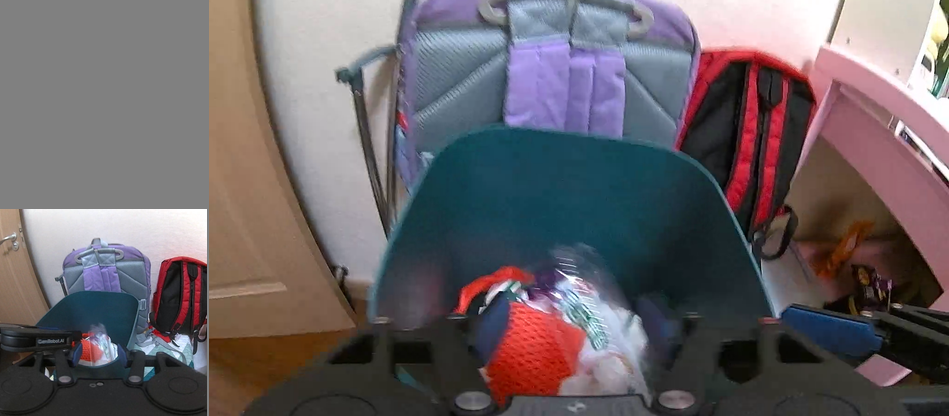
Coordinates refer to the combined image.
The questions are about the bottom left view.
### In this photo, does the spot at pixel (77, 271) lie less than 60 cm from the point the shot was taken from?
Yes

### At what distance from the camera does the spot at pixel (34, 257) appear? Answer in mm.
Approximately 540 mm

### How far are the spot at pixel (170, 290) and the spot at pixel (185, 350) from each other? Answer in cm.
Approximately 26.5 cm

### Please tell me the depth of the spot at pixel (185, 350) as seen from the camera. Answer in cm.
Approximately 40.0 cm

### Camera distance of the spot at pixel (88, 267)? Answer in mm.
Approximately 340 mm

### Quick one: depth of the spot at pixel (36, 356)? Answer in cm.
Approximately 7.5 cm

